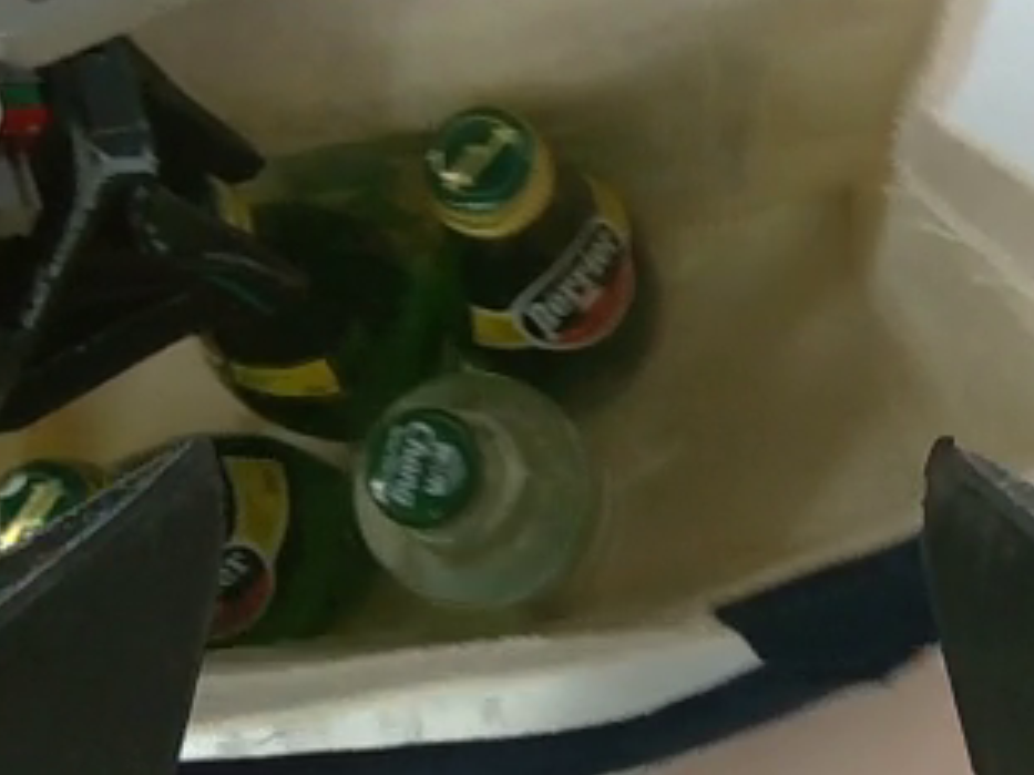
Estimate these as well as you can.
Of the dark bottle cap at pixel x=417, y=454 and the green bottle at pixel x=300, y=567, which has the smaller depth?
(A) the green bottle
(B) the dark bottle cap
Answer:
(B)
Of the black strap handle and the gold-capped bottle at pixel x=543, y=237, which has the smaller depth?
(A) the black strap handle
(B) the gold-capped bottle
Answer:
(A)
How wide is the dark bottle cap at pixel x=417, y=454 where the fingers would close on it?
(A) 42 mm
(B) 26 mm
Answer:
(B)
